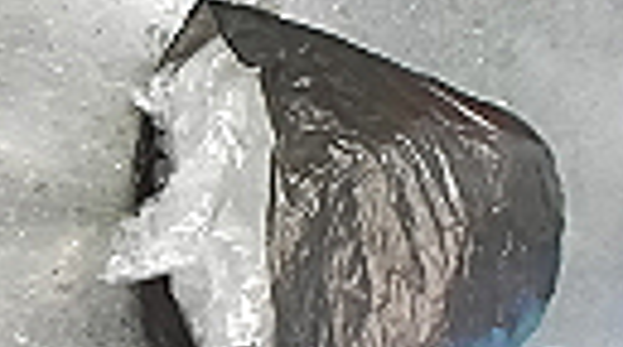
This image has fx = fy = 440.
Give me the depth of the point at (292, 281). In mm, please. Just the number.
215

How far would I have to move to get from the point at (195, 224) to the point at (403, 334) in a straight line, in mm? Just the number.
133

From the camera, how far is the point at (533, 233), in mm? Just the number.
318

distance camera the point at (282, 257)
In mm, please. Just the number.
213

